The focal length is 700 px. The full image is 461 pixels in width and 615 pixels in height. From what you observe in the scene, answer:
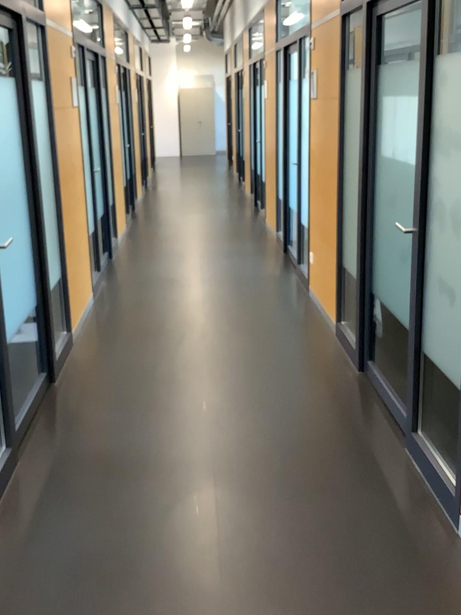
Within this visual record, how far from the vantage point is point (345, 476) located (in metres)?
3.09

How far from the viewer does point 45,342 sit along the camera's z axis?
430 centimetres

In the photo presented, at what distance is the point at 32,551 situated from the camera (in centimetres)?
261

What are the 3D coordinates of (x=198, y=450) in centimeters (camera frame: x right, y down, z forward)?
(-15, 66, 332)

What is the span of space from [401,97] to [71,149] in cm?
231

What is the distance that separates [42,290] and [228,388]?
1.36 meters

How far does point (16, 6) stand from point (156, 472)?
7.62ft

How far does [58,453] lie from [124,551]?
0.82m

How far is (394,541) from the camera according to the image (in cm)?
268

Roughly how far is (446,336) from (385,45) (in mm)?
1578

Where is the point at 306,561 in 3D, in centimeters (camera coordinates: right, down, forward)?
(27, 89, 256)

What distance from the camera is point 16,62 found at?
139 inches

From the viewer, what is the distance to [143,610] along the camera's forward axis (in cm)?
232

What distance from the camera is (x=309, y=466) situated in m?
3.17

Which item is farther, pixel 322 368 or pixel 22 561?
pixel 322 368

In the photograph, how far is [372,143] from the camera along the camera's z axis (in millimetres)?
3792

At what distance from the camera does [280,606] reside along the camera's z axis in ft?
7.65

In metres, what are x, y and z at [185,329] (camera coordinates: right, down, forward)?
(-0.31, 0.15, 4.94)

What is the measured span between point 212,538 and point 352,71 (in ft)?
8.60
